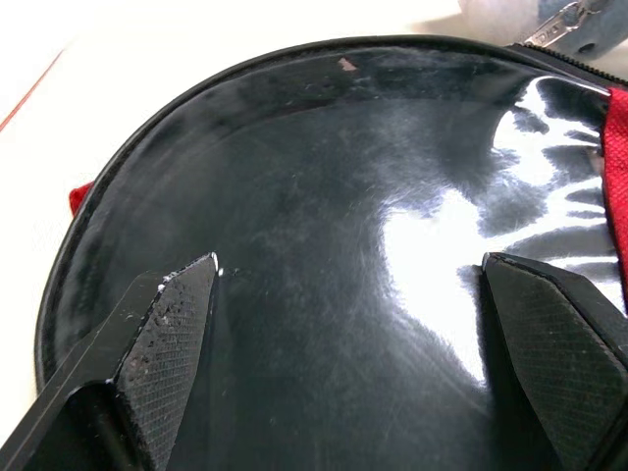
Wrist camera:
Q: I want to know how far the spot at pixel 532,348 is from the camera. Give it in cm.
A: 7.9 cm
Q: Could you tell me how far apart the spot at pixel 82,383 and the spot at pixel 360,314 really are in cm?
A: 6.5 cm
Q: what depth is the spot at pixel 625,235 at
Give it in cm.
A: 10.0 cm
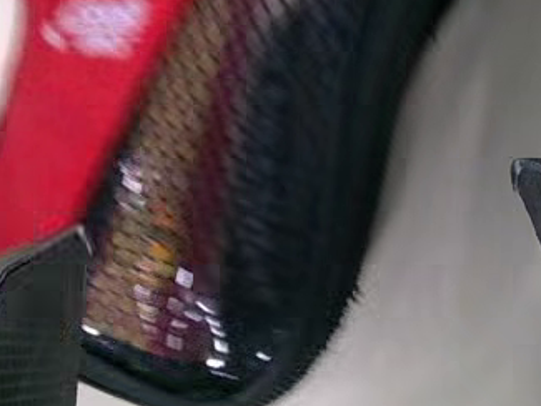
Q: I want to know how far the spot at pixel 520,105 is from the camera. Give it in cm.
A: 13.5 cm
Q: Could you tell me how far apart the spot at pixel 520,105 and the spot at pixel 453,162 really are in cm?
A: 1.7 cm
Q: what depth is the spot at pixel 418,220 at
Give it in cm.
A: 13.7 cm
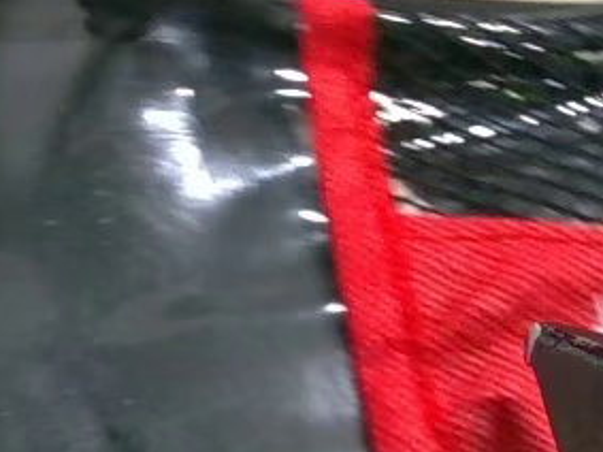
Q: I want to know how far the spot at pixel 141,340 is from the camera. Give it in cm.
A: 11.8 cm
Q: Could you tell me how far apart the spot at pixel 435,173 and the spot at pixel 248,158 really are in cm?
A: 2.9 cm
Q: what depth is the spot at pixel 248,158 at
Give it in cm.
A: 13.6 cm
